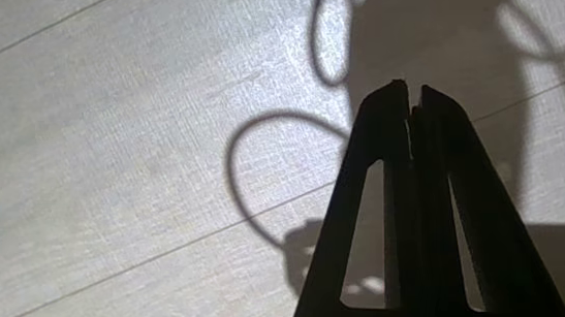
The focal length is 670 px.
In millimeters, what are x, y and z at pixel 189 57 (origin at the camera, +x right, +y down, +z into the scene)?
(-67, -75, 508)

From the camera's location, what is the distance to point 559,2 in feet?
1.51

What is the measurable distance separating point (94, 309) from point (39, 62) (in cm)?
21.0

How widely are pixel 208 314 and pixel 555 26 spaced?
359 millimetres

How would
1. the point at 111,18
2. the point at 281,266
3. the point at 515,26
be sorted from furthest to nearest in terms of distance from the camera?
the point at 281,266 → the point at 111,18 → the point at 515,26

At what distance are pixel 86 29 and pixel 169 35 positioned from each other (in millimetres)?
62

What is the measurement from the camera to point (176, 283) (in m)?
0.57

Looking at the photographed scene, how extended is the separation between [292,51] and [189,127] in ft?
0.33

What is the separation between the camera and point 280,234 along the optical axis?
545 mm

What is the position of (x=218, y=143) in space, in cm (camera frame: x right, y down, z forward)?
(-4.8, -1.2, 52.6)

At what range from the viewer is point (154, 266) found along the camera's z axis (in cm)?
56.7

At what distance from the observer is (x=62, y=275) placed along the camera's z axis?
0.58 metres

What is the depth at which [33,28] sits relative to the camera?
1.690 feet

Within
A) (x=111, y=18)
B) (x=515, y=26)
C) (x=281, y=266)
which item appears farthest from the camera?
(x=281, y=266)

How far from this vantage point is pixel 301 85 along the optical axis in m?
0.50

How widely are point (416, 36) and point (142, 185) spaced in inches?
9.55

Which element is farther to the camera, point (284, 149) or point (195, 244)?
point (195, 244)

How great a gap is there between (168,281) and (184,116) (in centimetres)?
14.3

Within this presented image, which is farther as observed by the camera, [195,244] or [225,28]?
[195,244]

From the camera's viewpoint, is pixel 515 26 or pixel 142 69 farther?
pixel 142 69

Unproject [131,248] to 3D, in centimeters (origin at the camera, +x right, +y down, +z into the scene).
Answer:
(-12.0, 7.3, 56.4)

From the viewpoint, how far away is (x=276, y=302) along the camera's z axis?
0.56m

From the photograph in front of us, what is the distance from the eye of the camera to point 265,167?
0.53 metres
